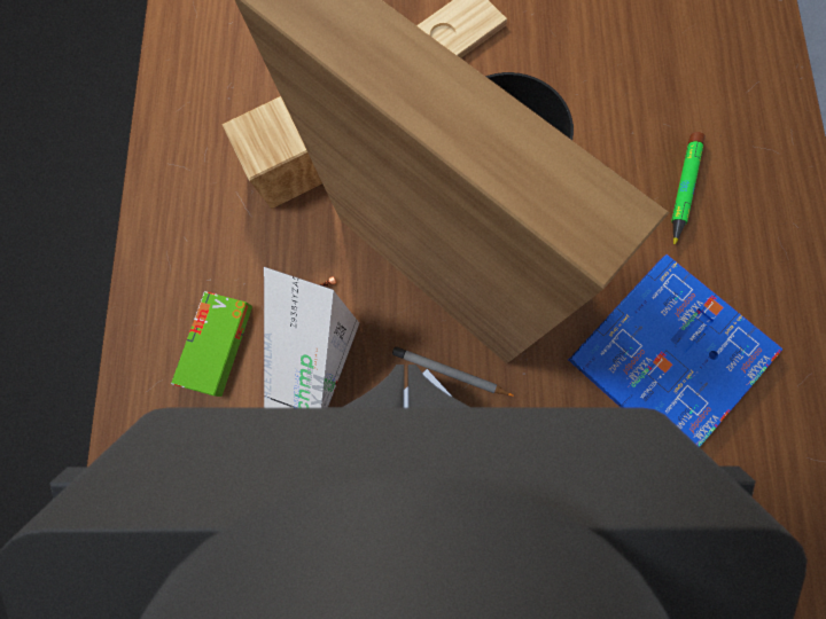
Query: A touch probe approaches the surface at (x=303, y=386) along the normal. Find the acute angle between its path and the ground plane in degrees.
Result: 41 deg
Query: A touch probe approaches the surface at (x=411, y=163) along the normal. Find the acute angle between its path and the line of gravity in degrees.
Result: 90 deg
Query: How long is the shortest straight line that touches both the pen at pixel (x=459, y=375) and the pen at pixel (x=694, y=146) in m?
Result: 0.17 metres
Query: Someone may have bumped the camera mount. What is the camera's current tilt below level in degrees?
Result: 77 deg
